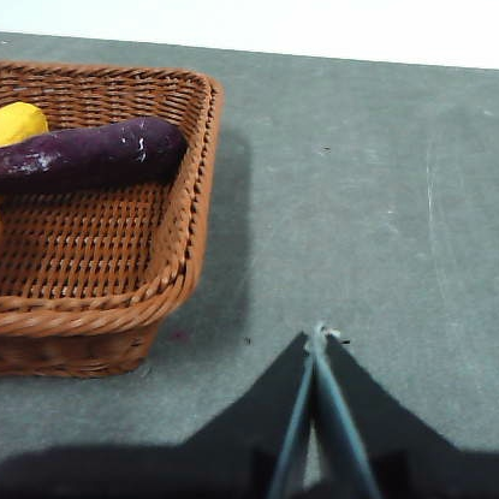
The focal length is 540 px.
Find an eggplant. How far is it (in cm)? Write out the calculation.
Position in the image: (141, 149)
Edge pixels: (52, 132), (61, 191)
Span in pixels = √((61 − 52)² + (191 − 132)²) = 60 px
Physical span ≈ 3.6 cm
Depth = focal length × physical span / span in pixels = 540 × 3.6 / 60 = 32.4 cm
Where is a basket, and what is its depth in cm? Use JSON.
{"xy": [96, 265], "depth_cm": 31.4}
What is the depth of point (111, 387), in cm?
25.4
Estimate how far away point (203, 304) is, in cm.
30.4
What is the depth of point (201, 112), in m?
0.38
